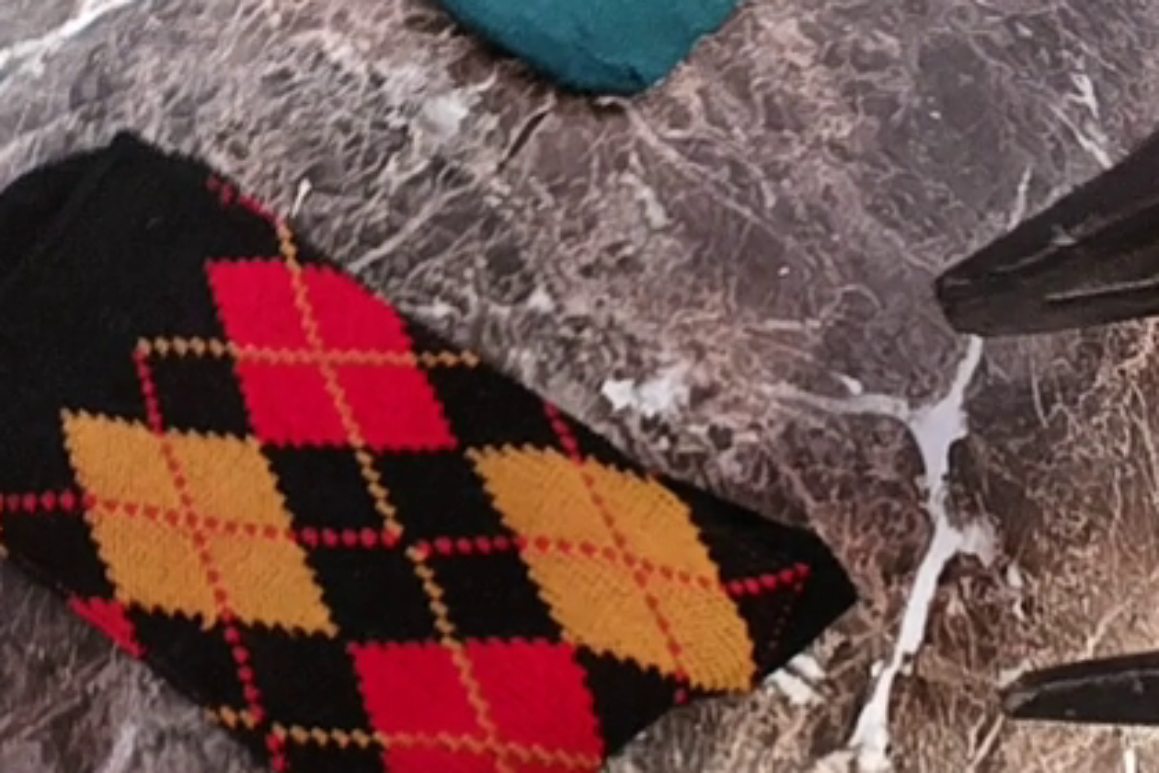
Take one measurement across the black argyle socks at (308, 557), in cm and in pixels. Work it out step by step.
Real size ≈ 7.5 cm
Edges: (200, 705), (460, 351)
Size in the image = √((460 − 200)² + (705 − 351)²) = 439 px
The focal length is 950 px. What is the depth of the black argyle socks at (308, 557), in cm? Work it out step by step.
Distance = focal length × real size ÷ size in the image = 950 × 7.5 ÷ 439 = 16.2 cm
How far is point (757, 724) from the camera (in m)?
0.171
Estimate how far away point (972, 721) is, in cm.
18.1
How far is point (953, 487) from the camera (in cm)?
20.1
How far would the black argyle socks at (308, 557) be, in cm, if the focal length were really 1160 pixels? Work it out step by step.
Distance = focal length × real size ÷ size in the image = 1160 × 7.5 ÷ 439 = 19.8 cm
